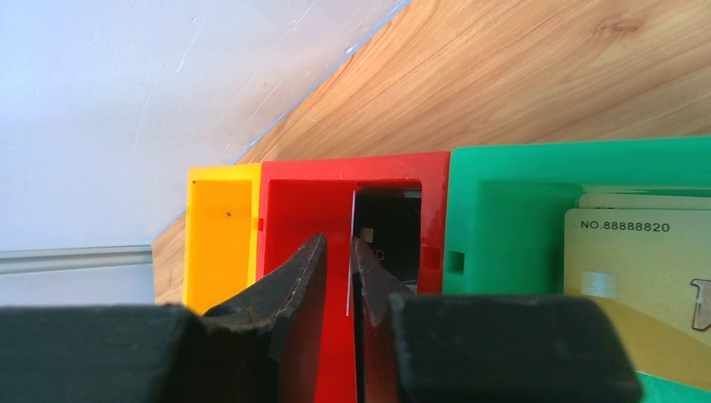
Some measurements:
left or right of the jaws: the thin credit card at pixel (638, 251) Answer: To bring the tool in line with the thin credit card at pixel (638, 251), nudge it right.
